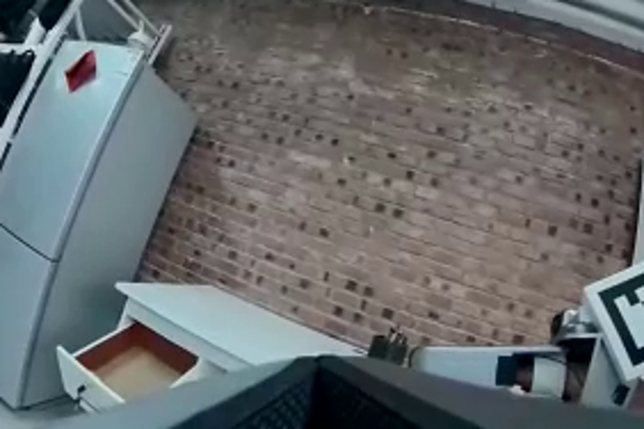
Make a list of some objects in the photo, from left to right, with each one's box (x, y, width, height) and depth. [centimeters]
- white drawer cabinet: [57, 283, 299, 128], 94.8 cm
- red paper: [66, 50, 30, 44], 120.7 cm

